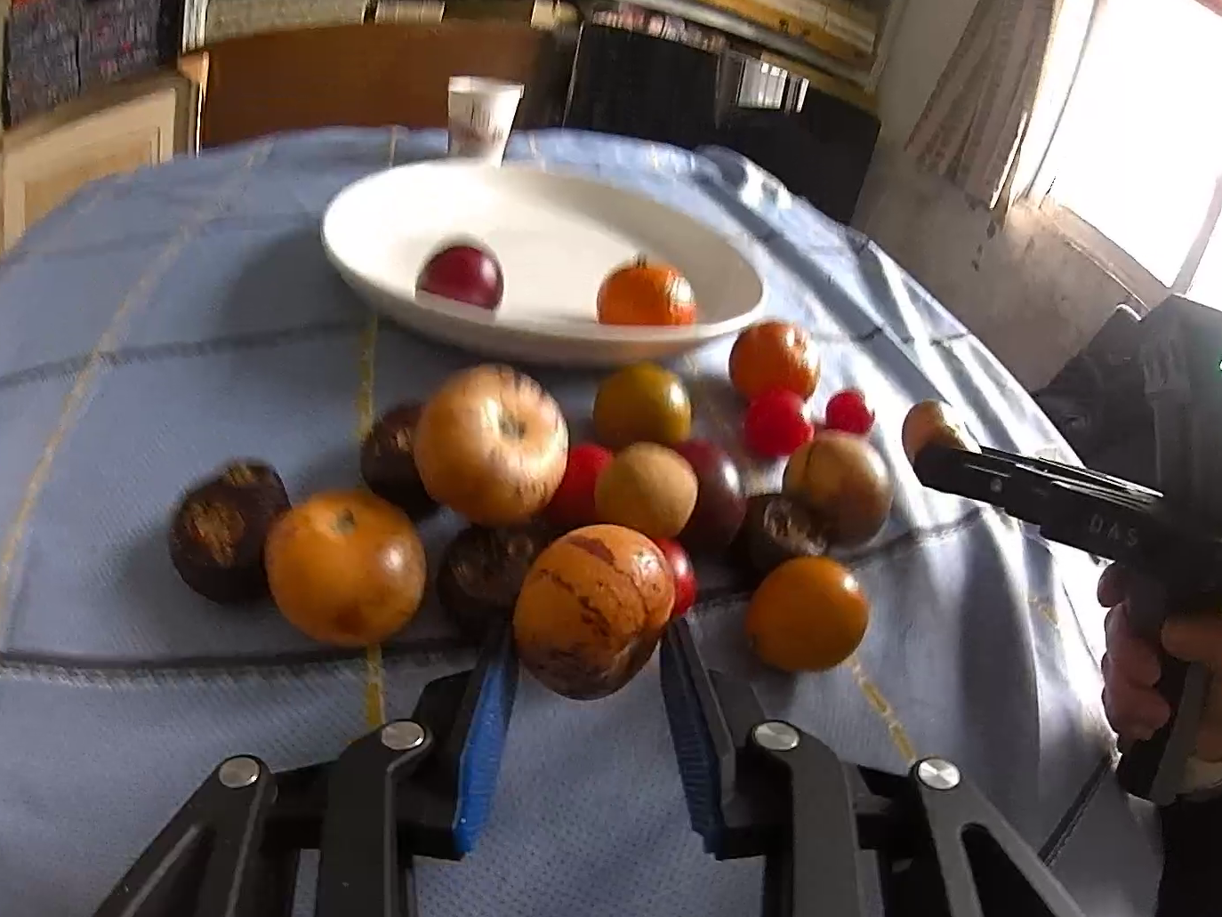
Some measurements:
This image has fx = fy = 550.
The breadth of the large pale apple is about 44 mm.
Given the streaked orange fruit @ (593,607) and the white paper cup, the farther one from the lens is the white paper cup.
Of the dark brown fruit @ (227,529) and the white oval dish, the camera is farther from the white oval dish.
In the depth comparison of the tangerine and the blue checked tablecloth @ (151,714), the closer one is the blue checked tablecloth.
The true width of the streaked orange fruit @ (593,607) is 31 mm.
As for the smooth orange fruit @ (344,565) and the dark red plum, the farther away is the dark red plum.
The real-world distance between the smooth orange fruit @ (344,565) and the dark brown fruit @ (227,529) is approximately 48 mm.
